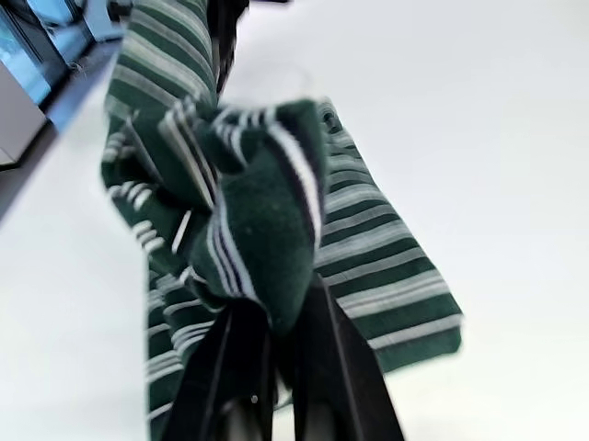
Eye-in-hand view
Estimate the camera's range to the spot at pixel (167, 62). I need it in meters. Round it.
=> Looking through the camera, the spot at pixel (167, 62) is about 0.15 m away.
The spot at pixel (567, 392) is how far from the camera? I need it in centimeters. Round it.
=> The distance from the camera to the spot at pixel (567, 392) is 13 cm.
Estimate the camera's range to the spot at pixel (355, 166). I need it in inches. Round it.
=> From the viewpoint of this photo, the spot at pixel (355, 166) is 8 in away.
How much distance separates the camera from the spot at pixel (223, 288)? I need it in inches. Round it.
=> The depth of the spot at pixel (223, 288) is 3 in.
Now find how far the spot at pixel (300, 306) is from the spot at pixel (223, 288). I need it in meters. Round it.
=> distance from the spot at pixel (223, 288) to the spot at pixel (300, 306) is roughly 0.02 m
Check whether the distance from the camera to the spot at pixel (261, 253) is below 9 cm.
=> yes
